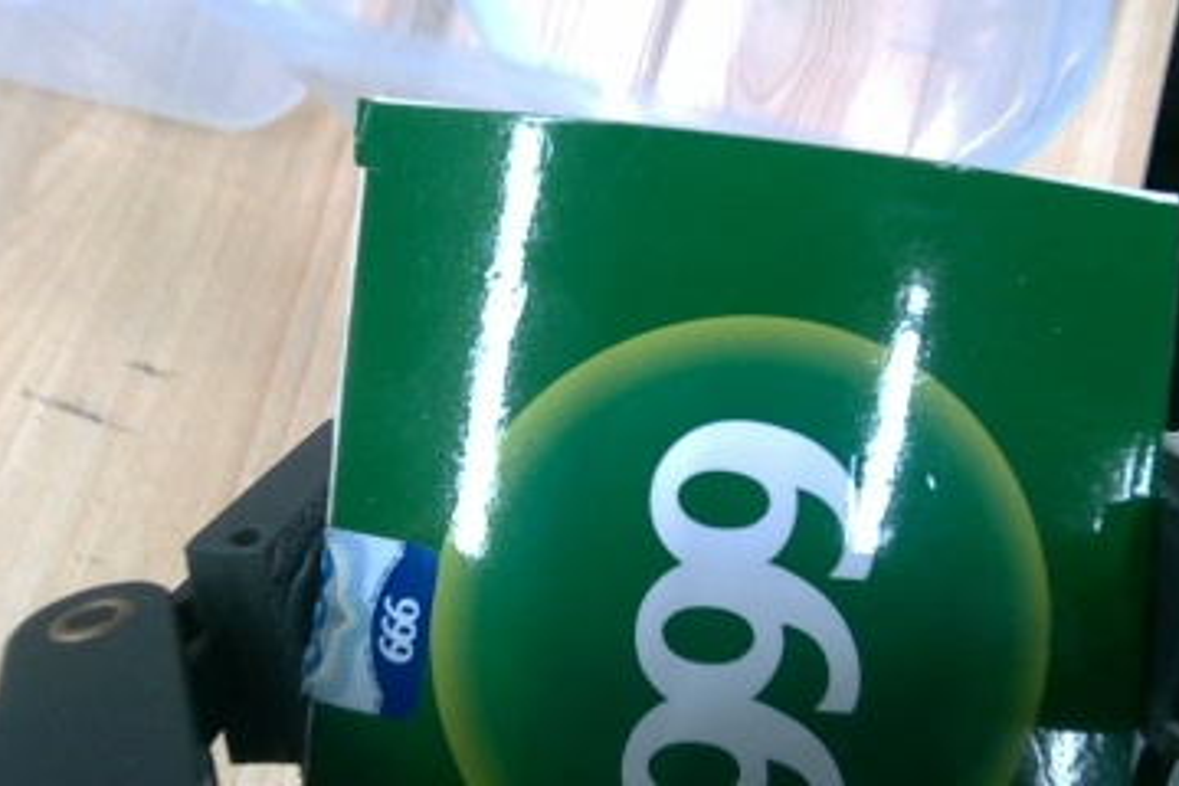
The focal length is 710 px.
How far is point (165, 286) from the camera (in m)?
0.24
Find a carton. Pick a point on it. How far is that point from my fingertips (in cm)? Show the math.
Where the fingertips would meet: pixel (689, 440), depth ≈ 11.4 cm
Carton: pixel (754, 358), depth ≈ 6.7 cm
Ahead = object depth − fingertip depth = 6.7 − 11.4 = -4.7 cm
Right of the fingertips ≈ 0.2 cm
Down from the fingertips ≈ -1.1 cm
Straight-line distance = √(ahead² + right² + down²) = √((-4.7)² + 0.2² + (-1.1)²) = 4.8 cm
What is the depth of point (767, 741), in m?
0.07
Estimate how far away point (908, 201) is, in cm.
6.7
